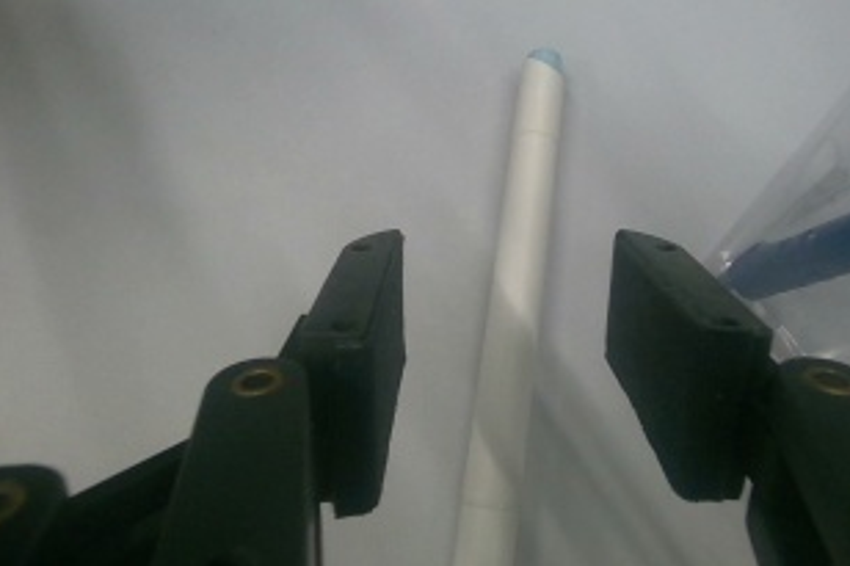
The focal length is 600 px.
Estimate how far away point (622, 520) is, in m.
0.135
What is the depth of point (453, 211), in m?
0.167
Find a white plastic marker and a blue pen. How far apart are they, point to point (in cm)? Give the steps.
White plastic marker: at (487, 528), depth ≈ 12.6 cm
Blue pen: at (798, 260), depth ≈ 12.3 cm
Offset in the image plane ≈ 8.6 cm
Depth offset = 12.6 - 12.3 = 0.3 cm
Total distance = sqrt(offset in the image plane^2 + depth offset^2) = sqrt(8.6^2 + 0.3^2) = 8.6 cm
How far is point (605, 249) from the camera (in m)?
0.159
